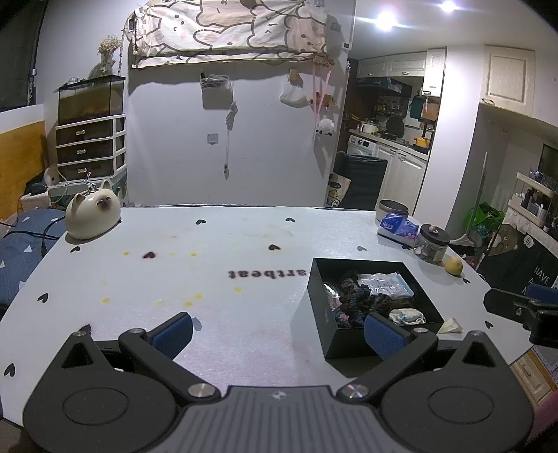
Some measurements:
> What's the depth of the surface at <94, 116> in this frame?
Close to 0.817 metres.
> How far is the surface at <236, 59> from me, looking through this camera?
About 0.957 metres.
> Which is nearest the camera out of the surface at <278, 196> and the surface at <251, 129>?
It's the surface at <251, 129>.
